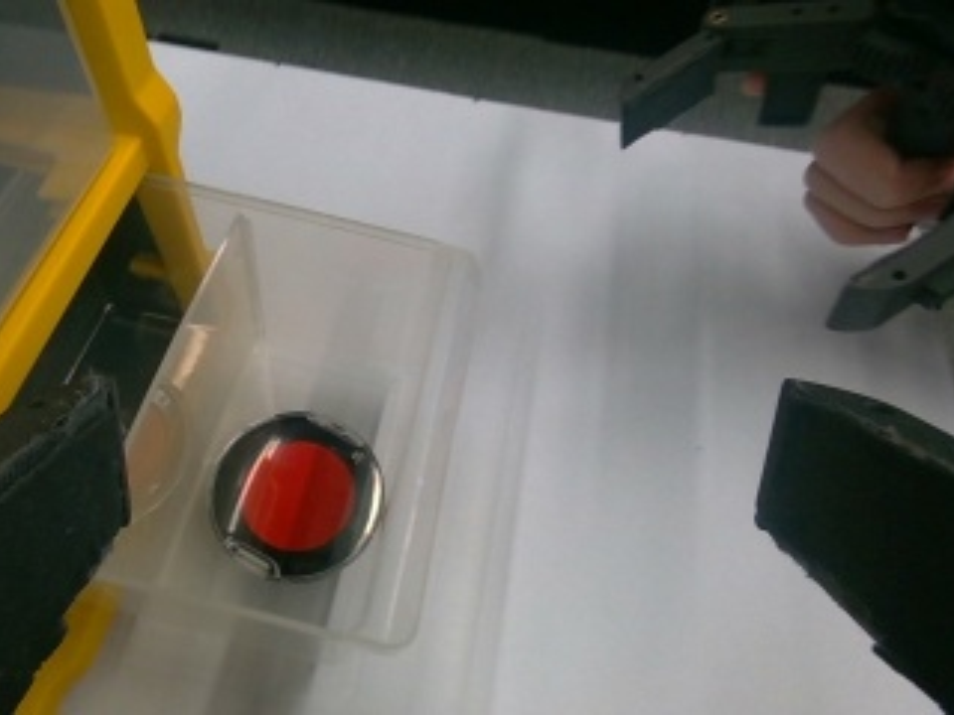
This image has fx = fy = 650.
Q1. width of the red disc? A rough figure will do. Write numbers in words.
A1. four centimetres

